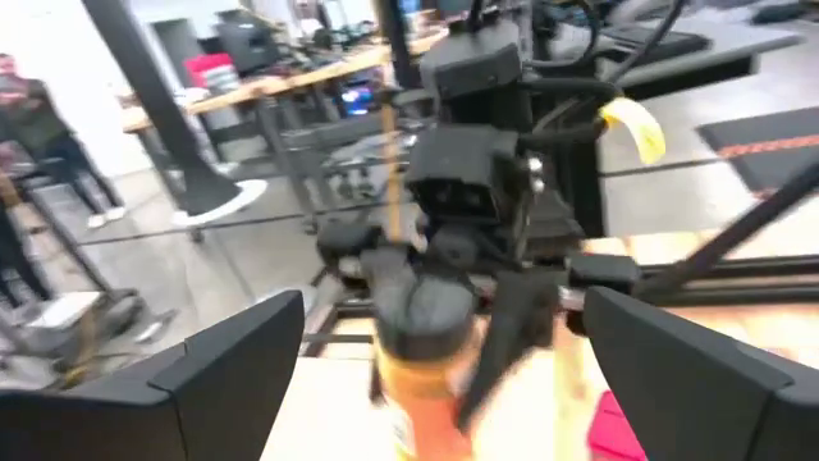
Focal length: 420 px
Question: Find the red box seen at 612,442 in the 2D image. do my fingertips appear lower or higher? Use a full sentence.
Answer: The fingertips are higher in the 2D image.

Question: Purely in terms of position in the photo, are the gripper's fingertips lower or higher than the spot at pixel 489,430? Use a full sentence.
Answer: In the photo, the gripper's fingertips appear higher than the spot at pixel 489,430.

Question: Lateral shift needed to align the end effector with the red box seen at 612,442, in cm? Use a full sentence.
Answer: The sideways correction needed to align the end effector with the red box seen at 612,442 is 15.7 centimeters to the right.

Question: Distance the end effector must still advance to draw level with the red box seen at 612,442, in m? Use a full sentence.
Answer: In the pointing direction, the distance still to close between the jaws and the red box seen at 612,442 is 0.170 meters.

